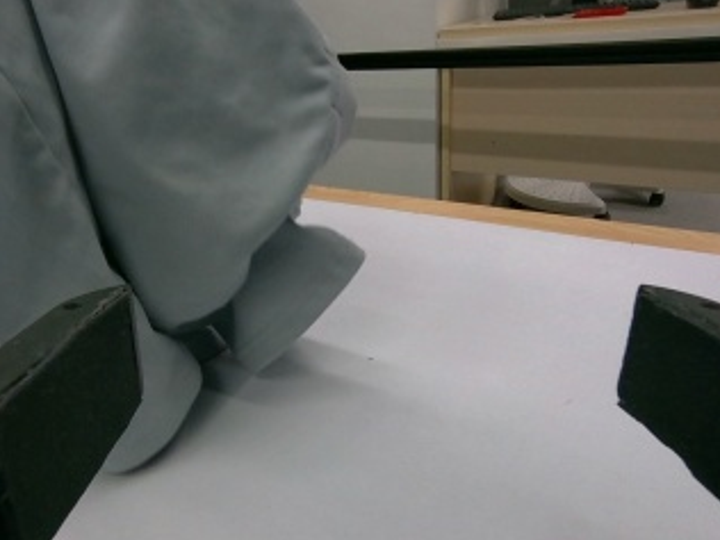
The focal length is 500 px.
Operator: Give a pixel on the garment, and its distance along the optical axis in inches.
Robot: (149,156), 8.1 inches
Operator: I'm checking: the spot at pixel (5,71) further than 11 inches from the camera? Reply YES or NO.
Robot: NO
